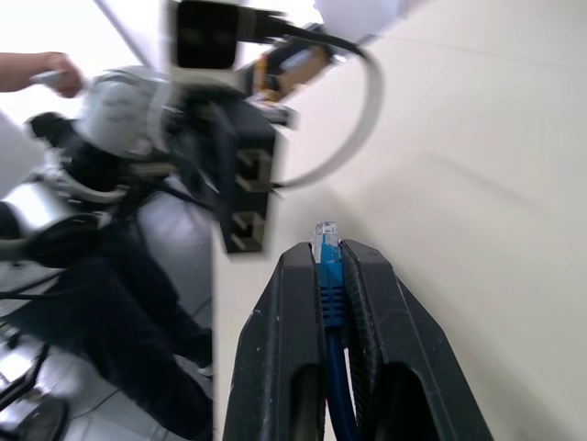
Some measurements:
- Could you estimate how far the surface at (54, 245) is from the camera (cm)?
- Around 28.4 centimeters.
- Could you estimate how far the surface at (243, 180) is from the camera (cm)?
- Around 14.5 centimeters.
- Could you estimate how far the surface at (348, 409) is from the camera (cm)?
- Around 6.8 centimeters.
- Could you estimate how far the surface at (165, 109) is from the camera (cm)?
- Around 20.3 centimeters.
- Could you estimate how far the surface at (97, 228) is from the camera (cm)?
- Around 30.2 centimeters.
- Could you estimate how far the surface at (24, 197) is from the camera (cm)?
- Around 28.0 centimeters.
